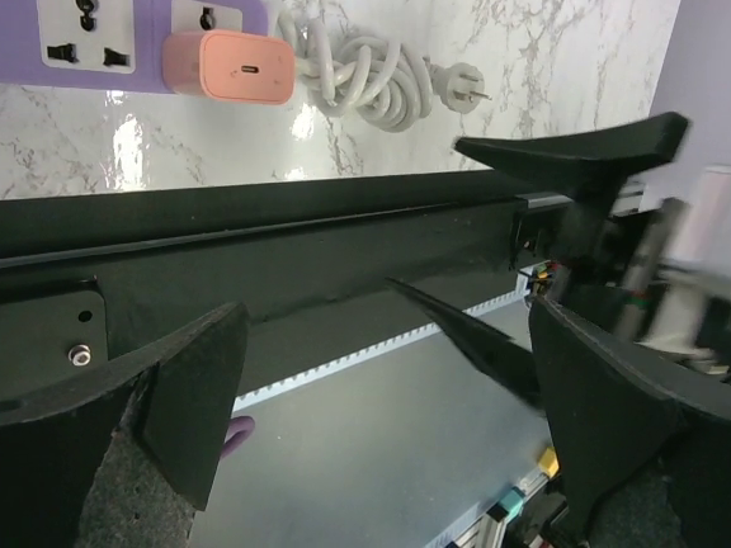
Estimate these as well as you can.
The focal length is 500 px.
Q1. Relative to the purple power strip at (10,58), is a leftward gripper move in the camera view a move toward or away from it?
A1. toward

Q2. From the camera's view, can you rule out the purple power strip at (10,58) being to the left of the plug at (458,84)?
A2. no

